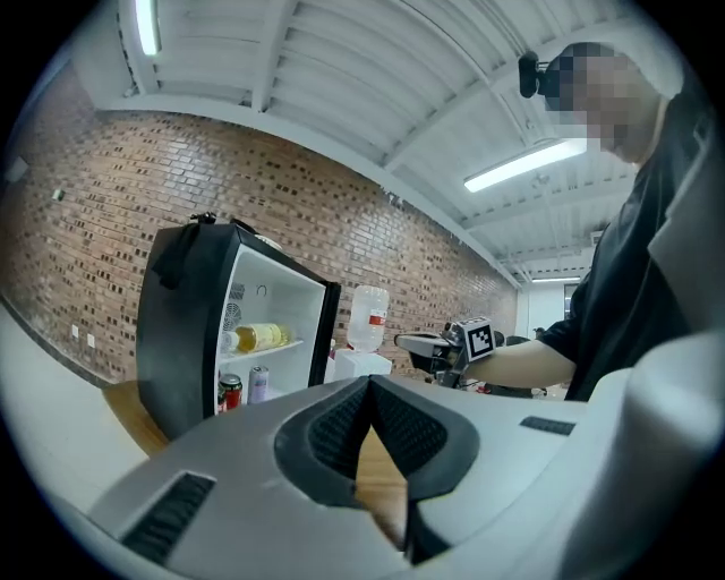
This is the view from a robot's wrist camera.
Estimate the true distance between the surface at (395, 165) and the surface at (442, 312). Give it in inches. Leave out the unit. 76.0
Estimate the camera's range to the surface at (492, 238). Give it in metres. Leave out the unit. 2.806
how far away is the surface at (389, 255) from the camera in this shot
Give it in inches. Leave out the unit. 69.0
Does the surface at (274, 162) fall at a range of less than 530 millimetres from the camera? No
